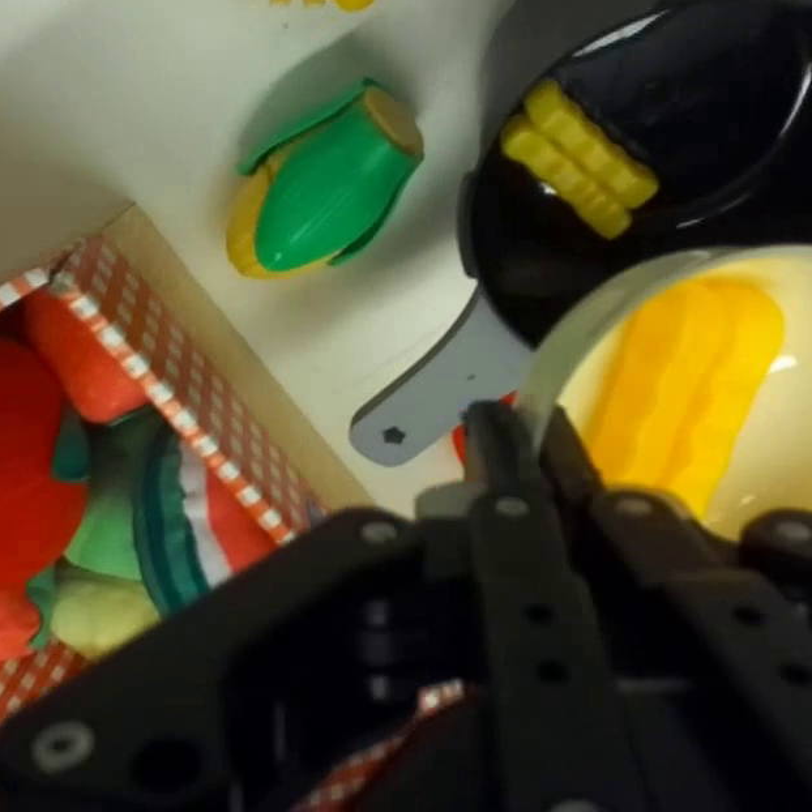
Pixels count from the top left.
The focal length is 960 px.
Horizontal centring requires the yellow food to move toward the left.
the depth move for the corn to reach the yellow food, relative to the camera, is closer
For the corn to get to the yellow food, it must be dragged across the image to the right.
The yellow food is the target; the vertical direction the corn needs to travel in the image is down.
